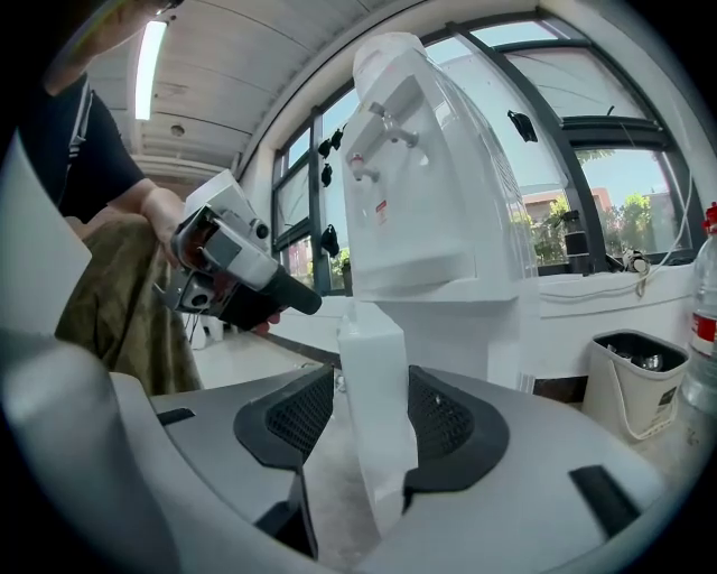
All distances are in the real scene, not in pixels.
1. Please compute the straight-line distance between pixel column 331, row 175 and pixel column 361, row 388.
About 63.8 in
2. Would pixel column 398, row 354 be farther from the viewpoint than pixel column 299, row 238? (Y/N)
N
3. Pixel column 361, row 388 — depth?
About 3.7 in
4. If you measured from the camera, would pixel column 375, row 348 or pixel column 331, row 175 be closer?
Pixel column 375, row 348
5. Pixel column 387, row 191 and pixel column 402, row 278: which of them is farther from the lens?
Pixel column 387, row 191
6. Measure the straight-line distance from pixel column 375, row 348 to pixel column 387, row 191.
About 11.6 in
